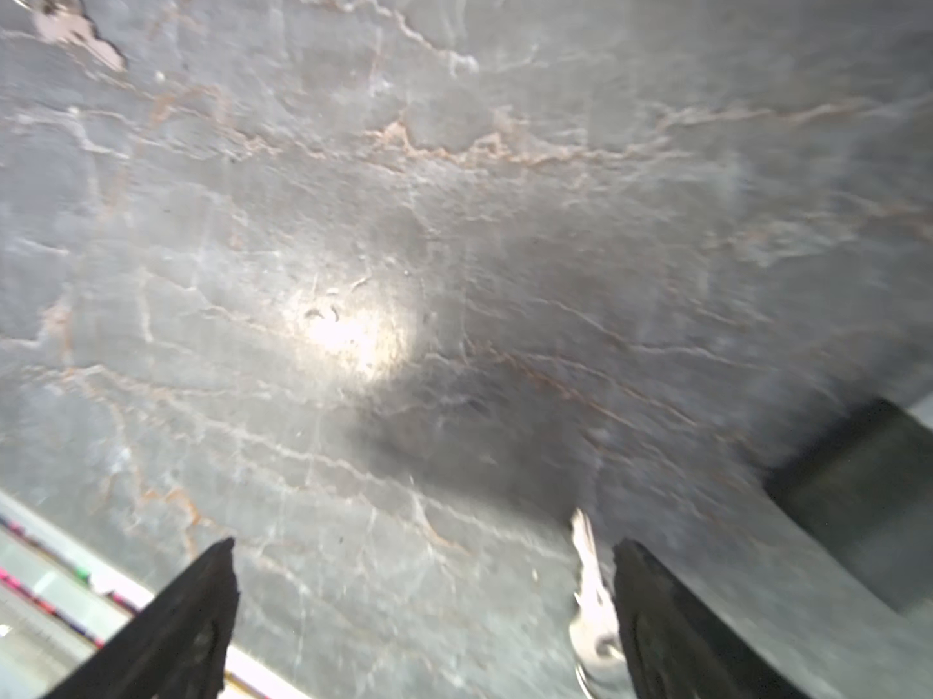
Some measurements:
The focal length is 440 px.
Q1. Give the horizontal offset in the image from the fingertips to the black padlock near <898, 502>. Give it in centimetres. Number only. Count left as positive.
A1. -9.1

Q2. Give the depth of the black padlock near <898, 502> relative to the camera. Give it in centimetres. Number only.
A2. 8.2

